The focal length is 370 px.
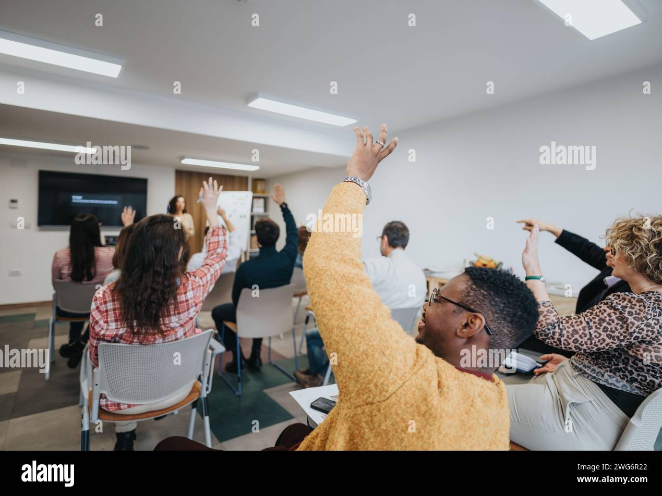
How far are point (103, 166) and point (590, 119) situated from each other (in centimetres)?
744

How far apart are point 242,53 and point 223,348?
7.61ft

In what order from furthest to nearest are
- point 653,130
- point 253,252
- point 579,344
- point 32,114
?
point 253,252
point 32,114
point 653,130
point 579,344

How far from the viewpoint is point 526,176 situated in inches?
156

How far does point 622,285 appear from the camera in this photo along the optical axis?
6.41 feet

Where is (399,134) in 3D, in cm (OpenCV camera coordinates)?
(104, -174, 560)

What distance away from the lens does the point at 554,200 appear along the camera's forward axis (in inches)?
146

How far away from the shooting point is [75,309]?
3291 mm

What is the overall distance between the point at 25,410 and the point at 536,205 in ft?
15.9

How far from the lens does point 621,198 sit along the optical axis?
3244 millimetres

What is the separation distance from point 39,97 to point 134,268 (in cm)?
296

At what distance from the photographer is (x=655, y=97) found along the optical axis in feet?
10.00

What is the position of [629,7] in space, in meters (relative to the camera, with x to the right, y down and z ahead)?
(1.78, -1.44, 2.18)

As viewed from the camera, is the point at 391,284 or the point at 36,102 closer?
the point at 391,284

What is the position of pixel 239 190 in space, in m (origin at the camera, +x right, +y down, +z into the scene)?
(-2.14, -1.34, 8.58)

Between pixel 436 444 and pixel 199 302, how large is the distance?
1.64 metres

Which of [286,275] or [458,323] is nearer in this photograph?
[458,323]

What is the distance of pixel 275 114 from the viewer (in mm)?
4718

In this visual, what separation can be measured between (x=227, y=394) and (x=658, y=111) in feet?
14.0

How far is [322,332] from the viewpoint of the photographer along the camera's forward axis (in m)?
0.69

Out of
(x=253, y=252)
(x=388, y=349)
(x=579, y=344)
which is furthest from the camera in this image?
(x=253, y=252)

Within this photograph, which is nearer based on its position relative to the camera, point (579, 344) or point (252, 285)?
point (579, 344)

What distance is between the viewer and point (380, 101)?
4069 millimetres
